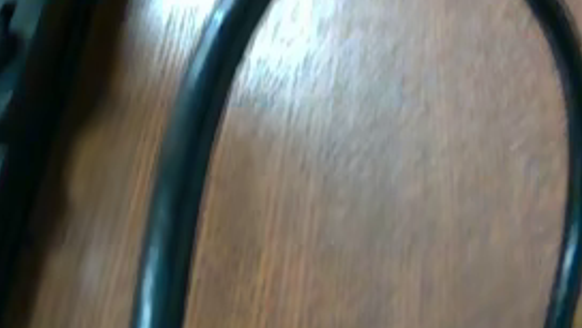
Does the spot at x=354, y=215 lie beyond 9.9 cm of the camera? Reply YES or NO. YES
Does the spot at x=362, y=236 lie beyond 10 cm of the camera? Reply YES or NO. YES
Does the spot at x=465, y=316 lie beyond 8 cm of the camera? Reply YES or NO. YES
